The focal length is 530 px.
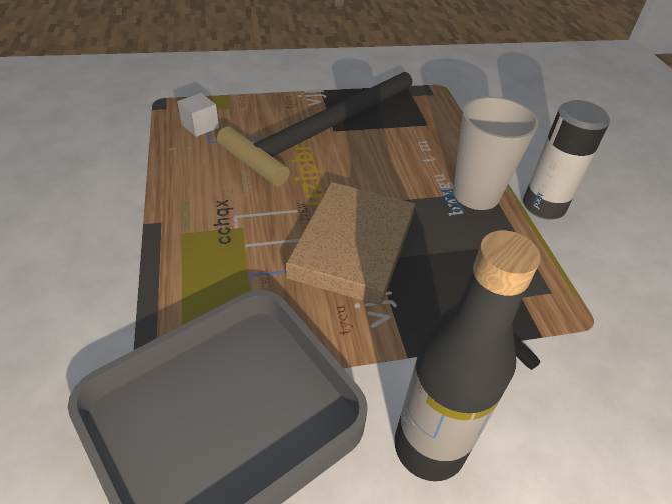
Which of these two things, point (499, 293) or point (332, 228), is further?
point (332, 228)

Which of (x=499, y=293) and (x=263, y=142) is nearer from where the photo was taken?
(x=499, y=293)

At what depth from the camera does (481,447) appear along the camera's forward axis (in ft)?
1.417

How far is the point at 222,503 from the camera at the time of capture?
39.2cm

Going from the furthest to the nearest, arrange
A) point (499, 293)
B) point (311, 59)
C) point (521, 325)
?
point (311, 59) > point (521, 325) > point (499, 293)

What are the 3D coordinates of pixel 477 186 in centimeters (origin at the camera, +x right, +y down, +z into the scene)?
(16.4, -7.6, 60.6)

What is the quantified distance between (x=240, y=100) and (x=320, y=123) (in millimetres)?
144

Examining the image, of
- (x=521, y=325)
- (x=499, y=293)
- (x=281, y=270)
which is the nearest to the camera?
(x=499, y=293)

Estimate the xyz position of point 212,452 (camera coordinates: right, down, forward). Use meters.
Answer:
(-0.097, 0.157, 0.417)

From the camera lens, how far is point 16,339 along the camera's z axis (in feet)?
1.590

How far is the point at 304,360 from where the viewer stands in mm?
478

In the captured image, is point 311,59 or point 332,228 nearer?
point 332,228

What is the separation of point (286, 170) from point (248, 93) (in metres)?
0.216

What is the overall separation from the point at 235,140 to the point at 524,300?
0.392 meters

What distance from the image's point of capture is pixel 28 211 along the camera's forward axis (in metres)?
0.598

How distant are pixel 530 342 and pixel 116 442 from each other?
0.375m

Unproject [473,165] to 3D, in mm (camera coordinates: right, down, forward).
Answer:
(154, -97, 588)

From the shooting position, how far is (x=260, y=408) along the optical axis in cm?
44.4

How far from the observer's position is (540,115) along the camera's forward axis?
79.0cm

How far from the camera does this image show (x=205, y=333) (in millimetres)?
481

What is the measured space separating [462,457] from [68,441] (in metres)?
0.306

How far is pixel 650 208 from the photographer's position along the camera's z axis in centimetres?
65.2

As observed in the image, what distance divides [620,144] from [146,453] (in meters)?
0.718
